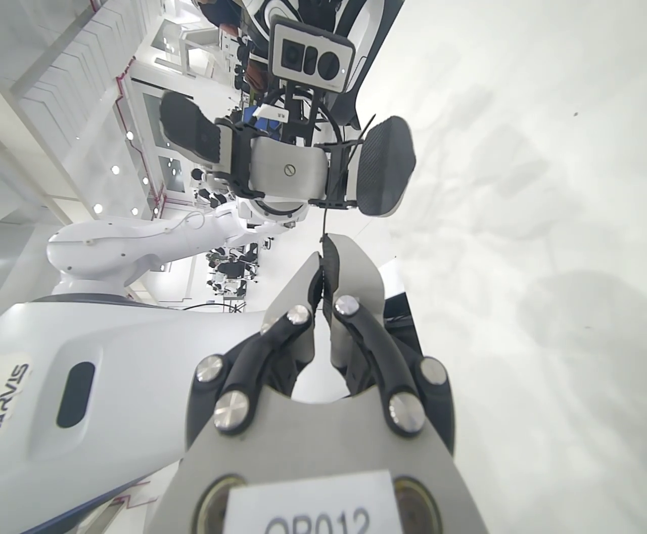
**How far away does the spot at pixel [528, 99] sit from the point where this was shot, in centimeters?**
18.1 cm

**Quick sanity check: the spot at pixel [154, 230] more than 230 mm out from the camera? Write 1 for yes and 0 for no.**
1

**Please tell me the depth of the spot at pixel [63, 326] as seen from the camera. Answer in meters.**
0.302 m

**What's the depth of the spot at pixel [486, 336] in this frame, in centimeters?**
19.2 cm

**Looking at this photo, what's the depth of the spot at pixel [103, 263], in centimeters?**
40.5 cm

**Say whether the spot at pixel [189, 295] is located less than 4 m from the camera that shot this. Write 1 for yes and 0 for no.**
0

